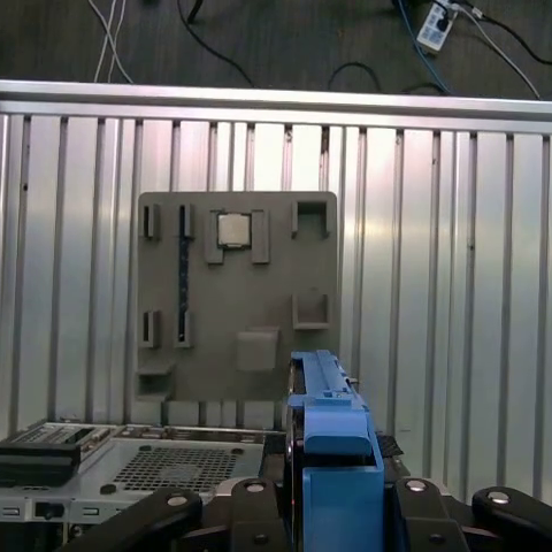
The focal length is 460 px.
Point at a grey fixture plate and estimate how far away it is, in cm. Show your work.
Position in the image: (208, 322)
Edge pixels: (236, 192), (236, 399)
Span in pixels = 399 − 192 = 207 px
Physical span ≈ 21.6 cm
Depth = focal length × physical span / span in pixels = 460 × 21.6 / 207 = 48.0 cm
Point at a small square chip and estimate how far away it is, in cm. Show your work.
Position in the image: (236, 229)
Edge pixels: (234, 213), (234, 247)
Span in pixels = 247 − 213 = 34 px
Physical span ≈ 3.5 cm
Depth = focal length × physical span / span in pixels = 460 × 3.5 / 34 = 47.4 cm
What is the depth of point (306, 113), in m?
0.489
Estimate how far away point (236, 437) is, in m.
0.447
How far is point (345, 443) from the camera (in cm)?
12.3
